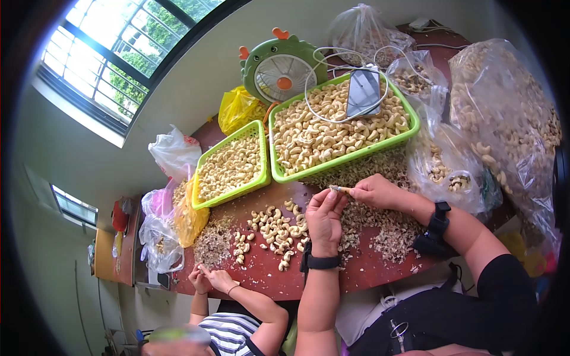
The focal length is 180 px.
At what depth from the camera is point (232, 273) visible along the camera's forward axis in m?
0.489

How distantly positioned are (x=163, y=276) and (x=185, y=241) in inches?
17.53

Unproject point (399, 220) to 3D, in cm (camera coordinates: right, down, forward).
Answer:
(21.9, 6.7, 31.6)

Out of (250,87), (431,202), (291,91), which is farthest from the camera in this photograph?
(291,91)

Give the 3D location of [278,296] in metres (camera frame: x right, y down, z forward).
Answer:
(-0.030, 0.273, 0.397)

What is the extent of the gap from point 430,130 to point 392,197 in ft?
0.440

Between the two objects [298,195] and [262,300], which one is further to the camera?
[298,195]

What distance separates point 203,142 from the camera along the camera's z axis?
980 millimetres

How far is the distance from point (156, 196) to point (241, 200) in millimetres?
605

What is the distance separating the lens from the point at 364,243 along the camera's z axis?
0.350 meters

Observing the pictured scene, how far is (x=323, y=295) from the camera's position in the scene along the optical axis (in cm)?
29.4

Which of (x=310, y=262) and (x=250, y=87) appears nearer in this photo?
(x=310, y=262)

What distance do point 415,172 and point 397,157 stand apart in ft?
0.249

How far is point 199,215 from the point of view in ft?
1.948

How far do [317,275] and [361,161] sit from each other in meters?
0.263

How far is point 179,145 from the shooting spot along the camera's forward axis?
30.40 inches

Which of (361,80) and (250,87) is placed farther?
(250,87)

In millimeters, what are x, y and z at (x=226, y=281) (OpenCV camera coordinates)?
(-171, 254, 420)

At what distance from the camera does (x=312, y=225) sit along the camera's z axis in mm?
338

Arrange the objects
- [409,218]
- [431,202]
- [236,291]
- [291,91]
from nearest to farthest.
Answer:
1. [431,202]
2. [409,218]
3. [236,291]
4. [291,91]

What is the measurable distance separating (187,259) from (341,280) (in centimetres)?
61.1

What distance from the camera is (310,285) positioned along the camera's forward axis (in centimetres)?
31.5

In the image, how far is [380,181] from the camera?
30.3cm
